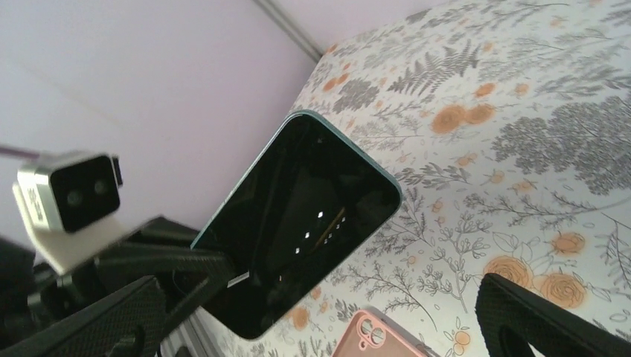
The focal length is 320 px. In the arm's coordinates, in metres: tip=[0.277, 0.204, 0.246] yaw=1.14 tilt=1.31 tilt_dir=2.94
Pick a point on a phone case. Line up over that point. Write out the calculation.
Phone case: at (371, 340)
Spot straight below the gripper: below the picture
Gap right in the picture ≈ -0.136 m
Gap up in the picture ≈ 0.075 m
Picture right, in the arm's axes = (cos(yaw), sin(yaw)) = (cos(1.14), sin(1.14)) = (0.418, 0.909)
Picture up, in the arm's axes = (-sin(yaw), cos(yaw)) = (-0.909, 0.418)
Move = gap right · picture right + gap up · picture up = -0.136 · (0.418, 0.909) + 0.075 · (-0.909, 0.418) = (-0.125, -0.092) m
New position = tip + move = (0.277, 0.204) + (-0.125, -0.092) = (0.152, 0.112) m
Length of the move = √((-0.125)² + (-0.092)²) = 0.155 m
Lined up before moving (within 0.02 m)? 0.155 ≥ 0.02, so no
